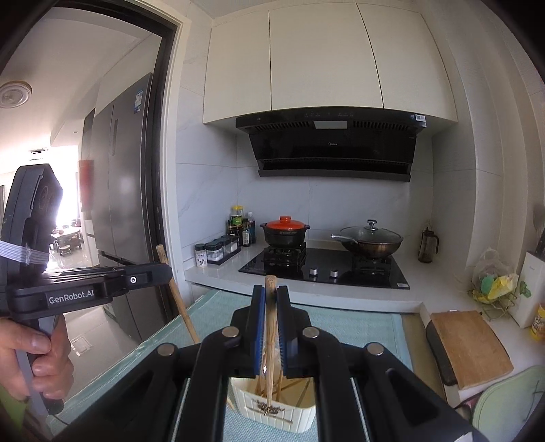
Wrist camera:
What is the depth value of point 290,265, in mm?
984 mm.
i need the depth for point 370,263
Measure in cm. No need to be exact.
86 cm.
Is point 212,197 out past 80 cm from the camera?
Yes.
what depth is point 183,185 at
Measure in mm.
886 mm.
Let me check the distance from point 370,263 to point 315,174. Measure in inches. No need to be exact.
22 in.
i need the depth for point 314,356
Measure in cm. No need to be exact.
7 cm.
